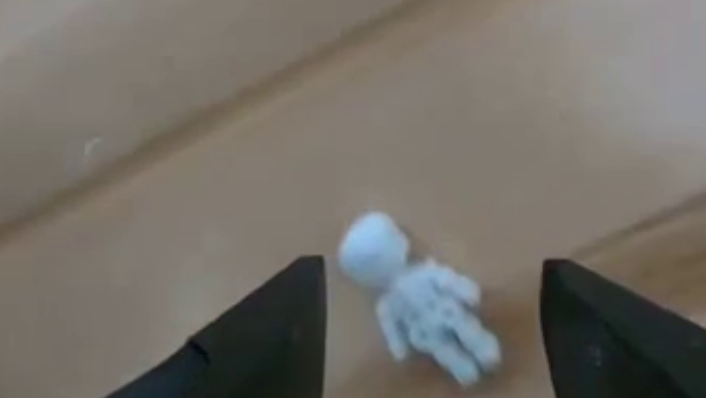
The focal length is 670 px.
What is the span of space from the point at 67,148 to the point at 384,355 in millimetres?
76

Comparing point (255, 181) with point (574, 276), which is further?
point (255, 181)

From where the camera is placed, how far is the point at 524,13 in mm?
117

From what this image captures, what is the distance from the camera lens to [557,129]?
0.391 ft

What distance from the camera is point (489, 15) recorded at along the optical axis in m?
0.118

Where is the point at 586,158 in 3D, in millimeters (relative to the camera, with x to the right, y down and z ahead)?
(42, -7, 119)

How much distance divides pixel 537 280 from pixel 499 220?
13mm

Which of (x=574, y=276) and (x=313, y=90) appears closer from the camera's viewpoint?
(x=574, y=276)

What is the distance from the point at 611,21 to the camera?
11.4 centimetres

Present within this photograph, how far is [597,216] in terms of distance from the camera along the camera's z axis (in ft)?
0.396

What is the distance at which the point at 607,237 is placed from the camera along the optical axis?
0.397 feet

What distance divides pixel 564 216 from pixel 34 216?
0.107m

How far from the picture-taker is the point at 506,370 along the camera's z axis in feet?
0.423

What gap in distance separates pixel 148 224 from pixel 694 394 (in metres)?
0.105

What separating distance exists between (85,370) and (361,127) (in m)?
0.080

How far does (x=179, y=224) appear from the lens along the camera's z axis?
136mm

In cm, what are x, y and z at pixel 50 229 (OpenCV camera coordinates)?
(-6.3, 0.6, 14.2)

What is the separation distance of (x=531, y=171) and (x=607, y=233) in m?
0.018

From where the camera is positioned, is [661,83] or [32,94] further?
[32,94]

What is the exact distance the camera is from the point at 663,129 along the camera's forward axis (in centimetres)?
11.6

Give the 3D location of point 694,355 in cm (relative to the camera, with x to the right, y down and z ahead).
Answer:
(3.7, 1.7, 7.2)
